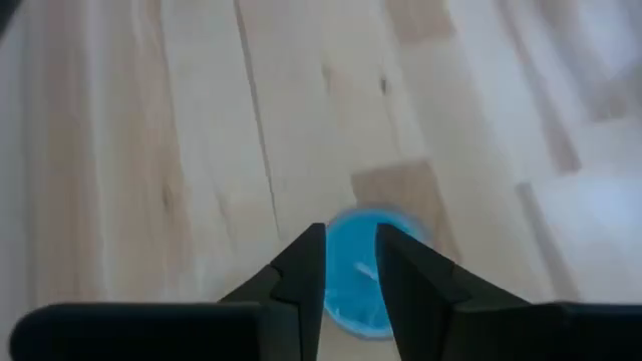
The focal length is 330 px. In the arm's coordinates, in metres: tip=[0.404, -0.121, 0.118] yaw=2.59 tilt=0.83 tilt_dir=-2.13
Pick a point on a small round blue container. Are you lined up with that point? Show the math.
Small round blue container: pixel (358, 271)
Going straight down, the gripper lands at: (347, 262)
Gap right in the image ≈ 0.005 m
Gap up in the image ≈ -0.003 m
Image right, in the arm's axes = (cos(yaw), sin(yaw)) = (cos(2.59), sin(2.59)) = (-0.852, 0.524)
Image up, in the arm's axes = (-sin(yaw), cos(yaw)) = (-0.524, -0.852)
Move = gap right * image right + gap up * image up = 0.005 * (-0.852, 0.524) + (-0.003) * (-0.524, -0.852) = (-0.003, 0.005) m
Goal = tip + move = (0.404, -0.121) + (-0.003, 0.005) = (0.401, -0.116) m
Length of the move = sqrt((-0.003)^2 + 0.005^2) = 0.006 m
Lined up (within 0.02 m)? 0.006 < 0.02, so yes
